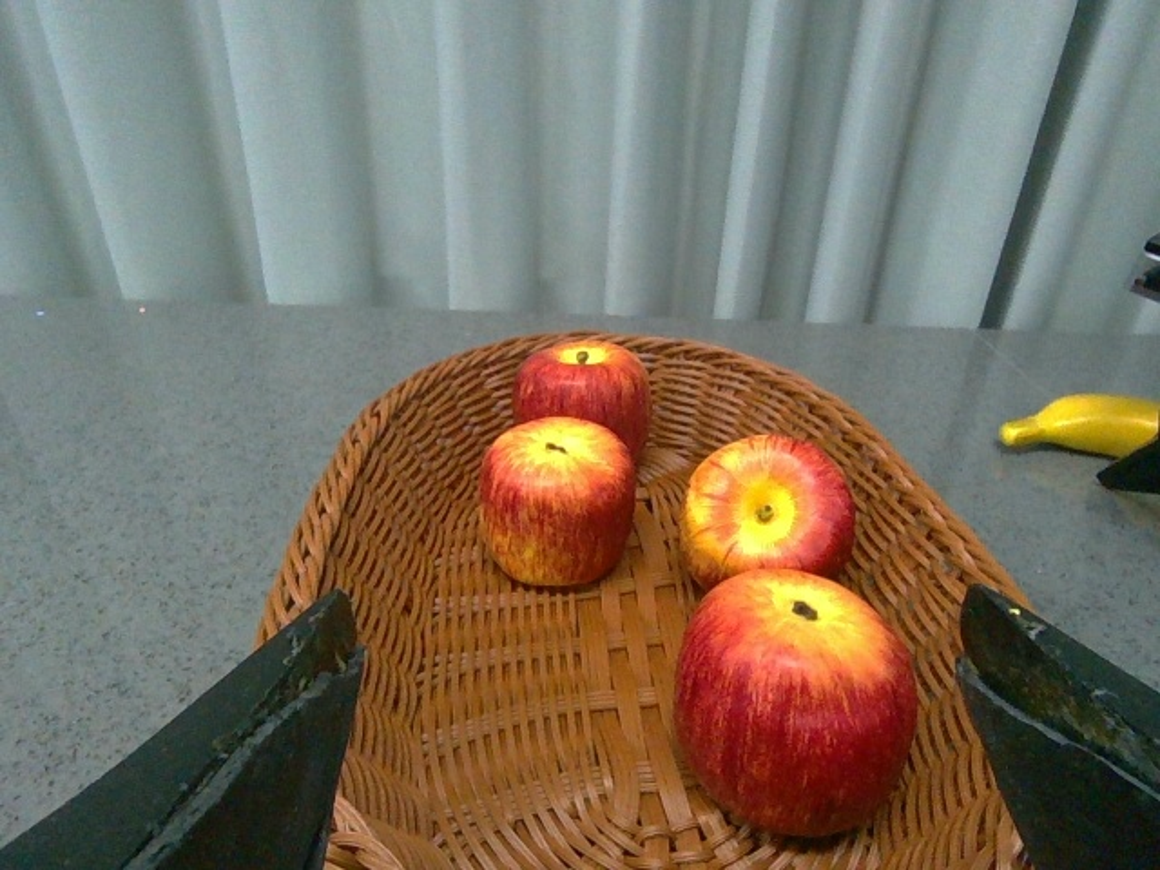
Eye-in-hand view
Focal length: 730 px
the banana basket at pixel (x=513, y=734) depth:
245mm.
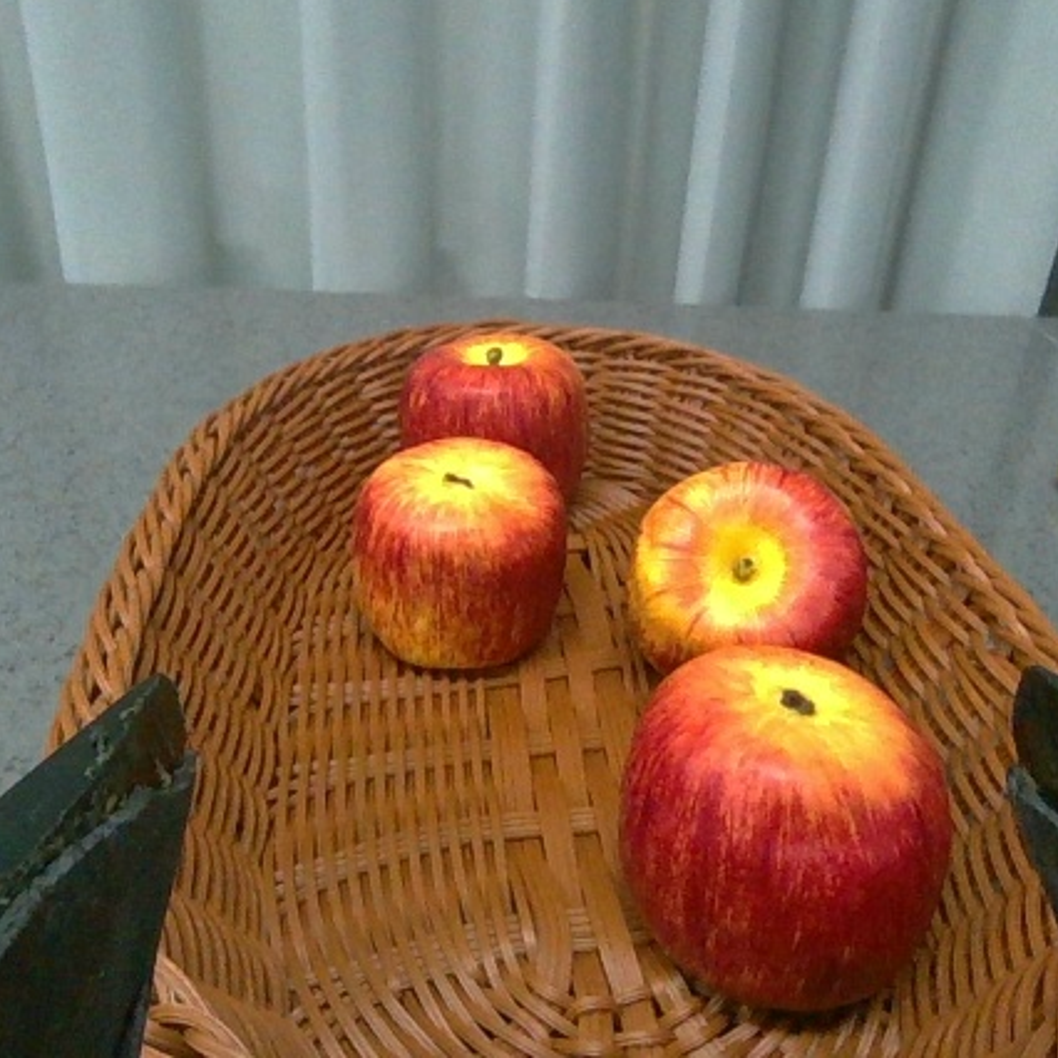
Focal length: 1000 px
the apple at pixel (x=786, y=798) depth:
189mm.
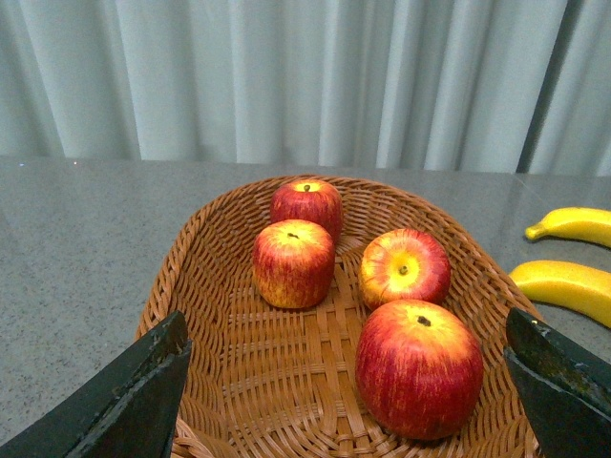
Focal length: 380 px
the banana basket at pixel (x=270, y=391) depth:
241mm.
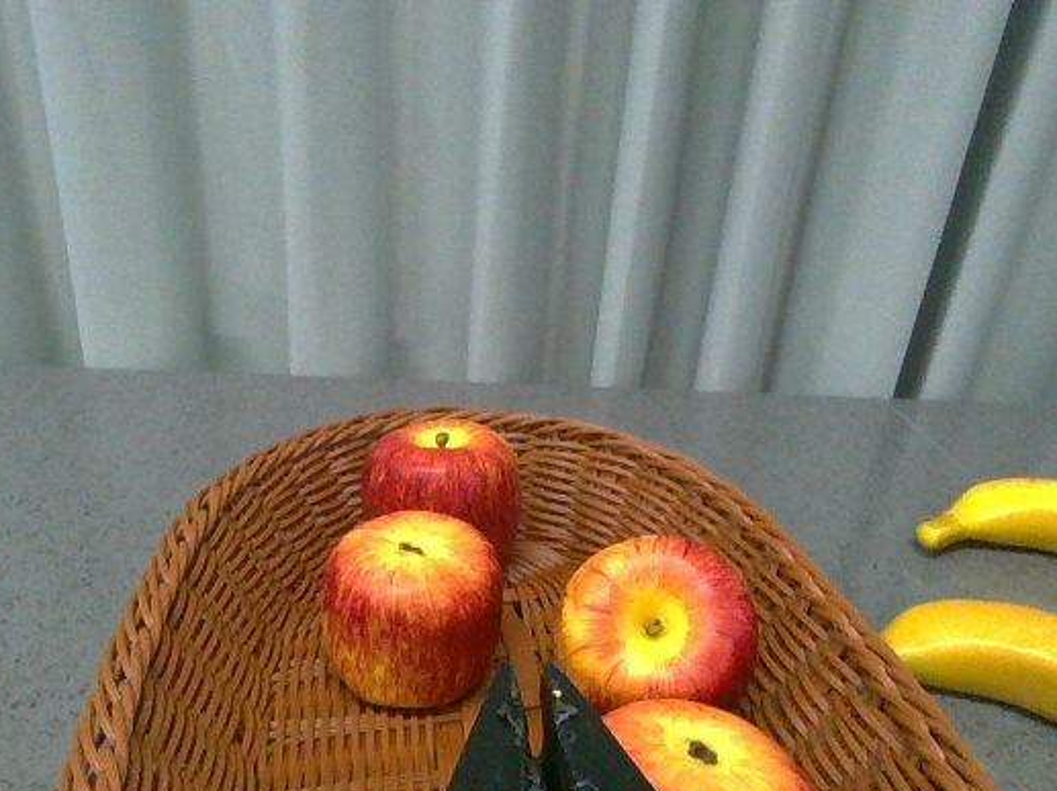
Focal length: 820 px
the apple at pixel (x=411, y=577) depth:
276mm.
